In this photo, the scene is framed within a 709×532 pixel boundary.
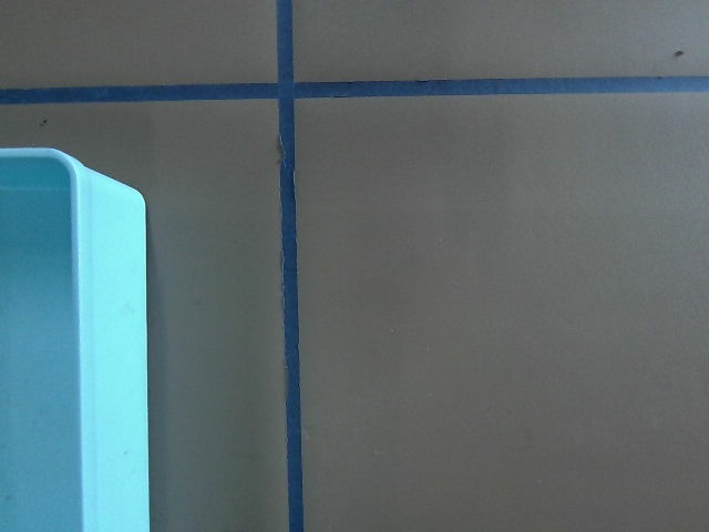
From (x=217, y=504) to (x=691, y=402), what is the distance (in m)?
0.334

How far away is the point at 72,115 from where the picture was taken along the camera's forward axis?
0.338m

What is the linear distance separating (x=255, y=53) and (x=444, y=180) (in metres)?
0.150

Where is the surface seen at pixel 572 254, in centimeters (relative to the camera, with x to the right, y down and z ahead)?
(14.6, -0.7, 34.6)

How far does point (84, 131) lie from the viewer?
0.339 meters

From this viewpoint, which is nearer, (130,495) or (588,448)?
(130,495)

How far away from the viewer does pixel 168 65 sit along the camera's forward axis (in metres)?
0.337

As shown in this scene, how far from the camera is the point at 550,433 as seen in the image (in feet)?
1.154

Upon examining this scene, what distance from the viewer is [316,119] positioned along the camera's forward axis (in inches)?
13.38

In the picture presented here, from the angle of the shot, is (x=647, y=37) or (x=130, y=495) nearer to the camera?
(x=130, y=495)

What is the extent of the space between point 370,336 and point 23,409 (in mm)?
239

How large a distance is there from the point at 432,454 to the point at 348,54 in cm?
27.6

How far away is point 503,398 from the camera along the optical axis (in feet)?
1.149

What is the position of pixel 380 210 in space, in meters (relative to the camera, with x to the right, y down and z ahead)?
(0.017, -0.036, 0.343)

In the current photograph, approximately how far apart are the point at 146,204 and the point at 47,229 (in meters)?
0.067

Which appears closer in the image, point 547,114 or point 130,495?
point 130,495

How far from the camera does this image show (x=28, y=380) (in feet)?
1.124

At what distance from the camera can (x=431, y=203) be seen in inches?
13.51

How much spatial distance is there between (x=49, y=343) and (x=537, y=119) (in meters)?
0.358

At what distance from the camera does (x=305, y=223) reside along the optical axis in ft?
1.127

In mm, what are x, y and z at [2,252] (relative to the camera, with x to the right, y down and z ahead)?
(-234, -8, 339)
